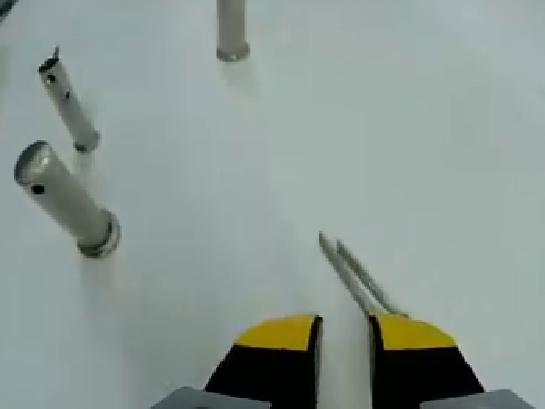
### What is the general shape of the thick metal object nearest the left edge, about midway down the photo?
A cylinder with a flanged end

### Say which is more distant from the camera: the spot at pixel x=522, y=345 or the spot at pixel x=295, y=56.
spot at pixel x=295, y=56

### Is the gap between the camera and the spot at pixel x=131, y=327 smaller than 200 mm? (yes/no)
Yes.

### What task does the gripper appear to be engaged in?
The gripper appears to be picking up or handling a thin metal piece near its fingertips.

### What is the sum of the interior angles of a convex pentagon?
The interior angles of a convex pentagon sum to 540 degrees.

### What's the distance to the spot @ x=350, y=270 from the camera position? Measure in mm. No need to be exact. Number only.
150

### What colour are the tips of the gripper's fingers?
The tips of the gripper's fingers are yellow.

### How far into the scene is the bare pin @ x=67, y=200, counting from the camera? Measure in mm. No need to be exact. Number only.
115

